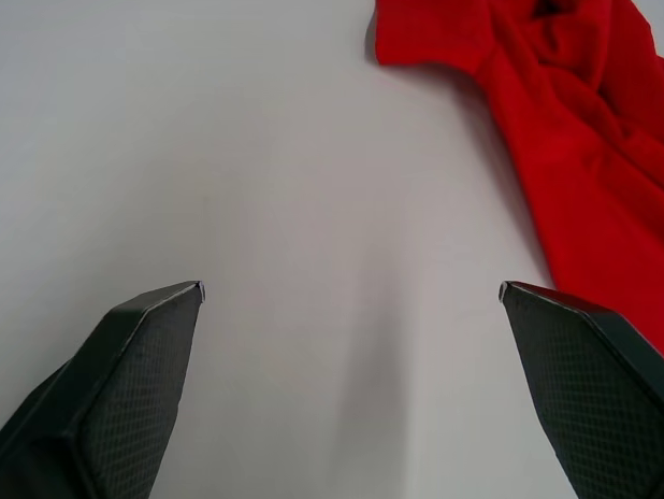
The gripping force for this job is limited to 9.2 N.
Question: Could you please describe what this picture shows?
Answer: A crumpled piece of red fabric lies on a plain whitish surface, with two dark, textured gripper fingers reaching in from the lower corners.

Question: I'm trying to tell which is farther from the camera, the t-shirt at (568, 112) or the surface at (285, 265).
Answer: the t-shirt at (568, 112)

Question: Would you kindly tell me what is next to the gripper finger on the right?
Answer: A piece of red fabric is next to the right finger.

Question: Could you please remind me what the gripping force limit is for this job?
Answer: 9.2 N

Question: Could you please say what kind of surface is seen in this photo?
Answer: It is a smooth, plain, whitish surface.

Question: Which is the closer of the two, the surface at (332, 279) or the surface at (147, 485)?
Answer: the surface at (147, 485)

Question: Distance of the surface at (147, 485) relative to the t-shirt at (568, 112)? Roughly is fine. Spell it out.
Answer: twenty-four centimetres

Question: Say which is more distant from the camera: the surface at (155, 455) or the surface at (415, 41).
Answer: the surface at (415, 41)

